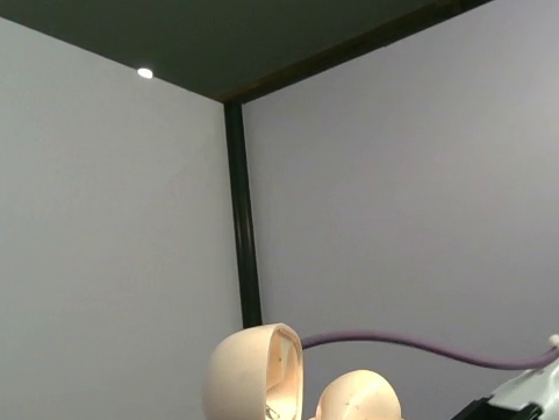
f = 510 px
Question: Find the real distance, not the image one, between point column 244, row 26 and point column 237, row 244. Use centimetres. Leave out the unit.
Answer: 196.8

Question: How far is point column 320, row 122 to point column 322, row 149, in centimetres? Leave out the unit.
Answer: 5.6

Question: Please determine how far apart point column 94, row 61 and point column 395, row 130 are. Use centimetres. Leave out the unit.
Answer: 53.7

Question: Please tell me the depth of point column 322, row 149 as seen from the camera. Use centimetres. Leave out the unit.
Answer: 100.6

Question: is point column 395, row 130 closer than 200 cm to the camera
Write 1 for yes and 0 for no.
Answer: 1

